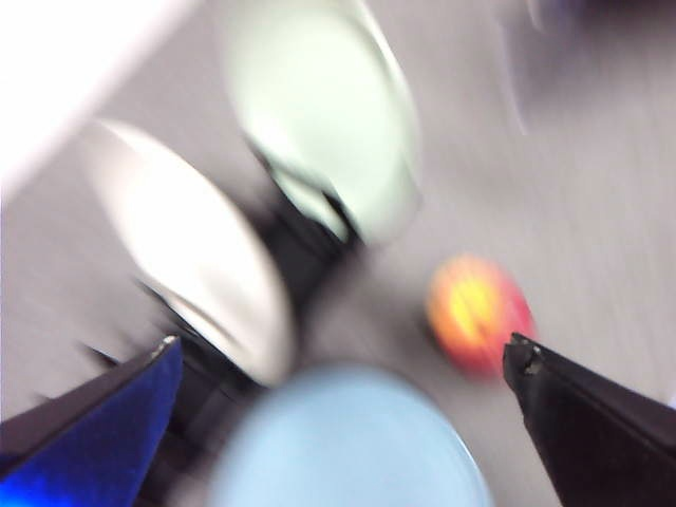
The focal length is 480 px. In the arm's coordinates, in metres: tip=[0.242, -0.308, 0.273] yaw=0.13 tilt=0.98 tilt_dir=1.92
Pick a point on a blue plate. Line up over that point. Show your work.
Blue plate: at (349, 445)
Going straight down, the gripper lands at: (462, 488)
Offset right in the image ≈ -0.082 m
Offset up in the image ≈ 0.033 m
Image right, in the arm's axes = (cos(yaw), sin(yaw)) = (cos(0.13), sin(0.13)) = (0.992, 0.130)
Image up, in the arm's axes = (-sin(yaw), cos(yaw)) = (-0.130, 0.992)
Move = offset right · image right + offset up · image up = -0.082 · (0.992, 0.130) + 0.033 · (-0.130, 0.992) = (-0.086, 0.022) m
Target = tip + move = (0.242, -0.308) + (-0.086, 0.022) = (0.156, -0.286) m
Length of the move = √((-0.086)² + 0.022²) = 0.089 m
Lined up before moving (within 0.02 m)? 0.089 ≥ 0.02, so no
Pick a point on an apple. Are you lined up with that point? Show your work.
Apple: at (477, 313)
Going straight down, the gripper lands at: (462, 488)
Offset right in the image ≈ 0.033 m
Offset up in the image ≈ 0.100 m
Image right, in the arm's axes = (cos(yaw), sin(yaw)) = (cos(0.13), sin(0.13)) = (0.992, 0.130)
Image up, in the arm's axes = (-sin(yaw), cos(yaw)) = (-0.130, 0.992)
Move = offset right · image right + offset up · image up = 0.033 · (0.992, 0.130) + 0.100 · (-0.130, 0.992) = (0.020, 0.103) m
Target = tip + move = (0.242, -0.308) + (0.020, 0.103) = (0.262, -0.205) m
Length of the move = √(0.020² + 0.103²) = 0.105 m
Lined up (within 0.02 m)? 0.105 ≥ 0.02, so no
